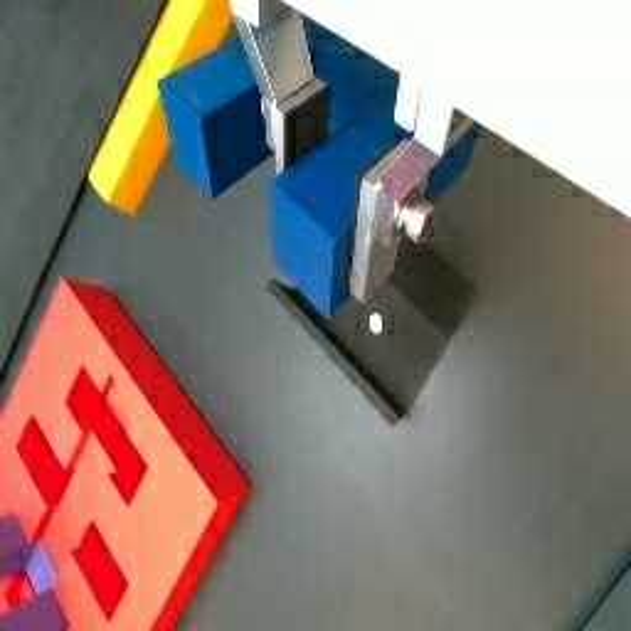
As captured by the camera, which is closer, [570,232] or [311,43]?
[311,43]

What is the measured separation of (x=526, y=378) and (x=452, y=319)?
0.199 ft

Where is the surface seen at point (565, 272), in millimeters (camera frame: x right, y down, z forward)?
(179, -24, 265)

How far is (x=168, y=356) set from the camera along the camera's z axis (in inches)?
15.05

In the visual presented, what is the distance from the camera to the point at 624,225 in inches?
10.04

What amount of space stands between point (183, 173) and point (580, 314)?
1.168 ft

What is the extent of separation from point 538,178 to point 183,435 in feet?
1.02

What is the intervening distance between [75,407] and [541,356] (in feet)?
1.30

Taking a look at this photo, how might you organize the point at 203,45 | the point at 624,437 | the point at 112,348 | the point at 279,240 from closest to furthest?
the point at 279,240 < the point at 624,437 < the point at 112,348 < the point at 203,45

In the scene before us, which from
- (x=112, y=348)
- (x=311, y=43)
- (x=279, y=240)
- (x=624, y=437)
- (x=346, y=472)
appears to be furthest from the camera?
(x=112, y=348)

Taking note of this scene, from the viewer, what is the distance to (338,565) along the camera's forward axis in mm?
307

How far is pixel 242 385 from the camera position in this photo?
350 mm

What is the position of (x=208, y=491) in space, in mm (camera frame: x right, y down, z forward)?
(-76, 99, 294)

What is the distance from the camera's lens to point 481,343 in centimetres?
28.1

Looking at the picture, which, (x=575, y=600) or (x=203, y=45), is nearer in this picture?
(x=575, y=600)

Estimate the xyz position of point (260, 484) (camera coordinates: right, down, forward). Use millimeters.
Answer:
(-42, 109, 337)

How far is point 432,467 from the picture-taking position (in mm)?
288

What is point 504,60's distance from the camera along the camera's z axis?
0.206 feet

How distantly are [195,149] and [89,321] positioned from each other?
24.1 cm

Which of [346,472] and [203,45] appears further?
[203,45]

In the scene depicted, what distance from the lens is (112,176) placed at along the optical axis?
0.38m

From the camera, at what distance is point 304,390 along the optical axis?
329 mm

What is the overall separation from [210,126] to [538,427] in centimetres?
25.4
